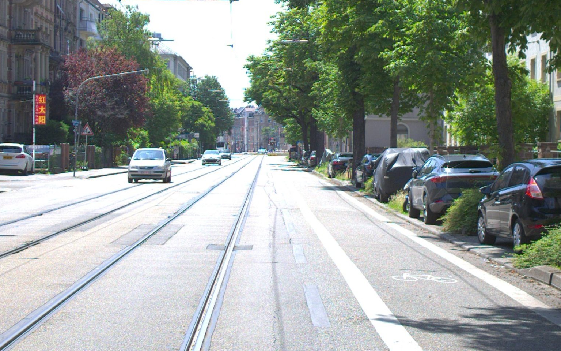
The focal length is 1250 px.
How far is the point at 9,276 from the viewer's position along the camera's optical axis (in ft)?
46.0

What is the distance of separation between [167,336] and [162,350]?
603 millimetres

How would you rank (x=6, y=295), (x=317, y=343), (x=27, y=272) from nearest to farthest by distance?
(x=317, y=343) → (x=6, y=295) → (x=27, y=272)

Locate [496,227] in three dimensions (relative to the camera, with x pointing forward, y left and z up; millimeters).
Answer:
(21372, -3669, -883)

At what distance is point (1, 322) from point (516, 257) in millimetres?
10252

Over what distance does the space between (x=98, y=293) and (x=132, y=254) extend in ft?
16.0

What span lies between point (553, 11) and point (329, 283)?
8915mm

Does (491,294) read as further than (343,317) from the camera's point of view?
Yes

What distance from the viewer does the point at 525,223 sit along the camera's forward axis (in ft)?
62.0

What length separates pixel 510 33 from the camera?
2437 cm

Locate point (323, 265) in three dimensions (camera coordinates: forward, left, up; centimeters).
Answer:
(1622, -56, -115)

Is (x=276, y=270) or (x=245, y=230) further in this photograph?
(x=245, y=230)

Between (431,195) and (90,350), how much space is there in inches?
785

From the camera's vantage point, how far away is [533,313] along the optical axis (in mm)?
12275

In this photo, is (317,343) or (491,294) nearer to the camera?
(317,343)

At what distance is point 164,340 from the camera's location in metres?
9.64

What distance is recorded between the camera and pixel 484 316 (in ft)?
39.1

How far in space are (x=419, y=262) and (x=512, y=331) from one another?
659 cm

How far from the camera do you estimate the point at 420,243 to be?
21.5 metres

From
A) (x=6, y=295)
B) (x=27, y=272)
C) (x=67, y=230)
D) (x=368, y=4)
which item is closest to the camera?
(x=6, y=295)

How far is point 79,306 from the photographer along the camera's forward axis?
1174cm

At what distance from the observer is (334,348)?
949 centimetres

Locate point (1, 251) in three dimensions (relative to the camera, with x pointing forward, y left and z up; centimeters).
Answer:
(1732, 387, -105)
